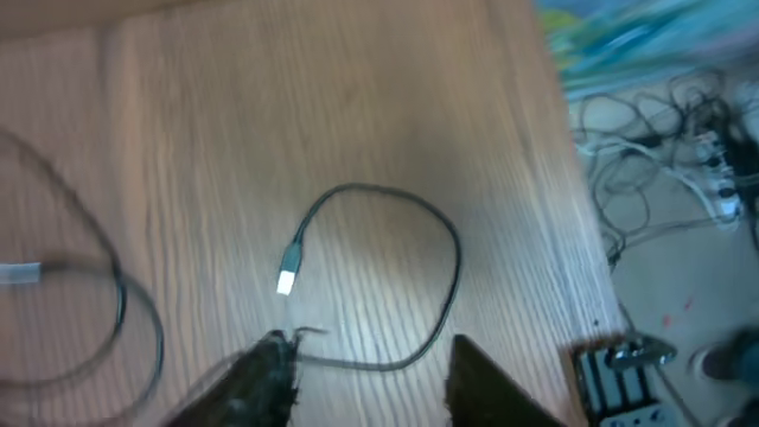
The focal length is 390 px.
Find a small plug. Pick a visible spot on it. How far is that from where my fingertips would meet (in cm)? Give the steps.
Where the fingertips would meet: at (375, 353), depth ≈ 9.5 cm
Small plug: at (293, 253), depth ≈ 35.2 cm
Ahead = object depth - fingertip depth = 35.2 - 9.5 = 25.7 cm
Right of the fingertips ≈ -7.5 cm
Down from the fingertips ≈ 0.3 cm
Total distance = sqrt(ahead^2 + right^2 + down^2) = sqrt(25.7^2 + (-7.5)^2 + 0.3^2) = 26.8 cm
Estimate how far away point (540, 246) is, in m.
0.363
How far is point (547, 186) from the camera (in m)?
0.367
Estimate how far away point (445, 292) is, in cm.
35.8
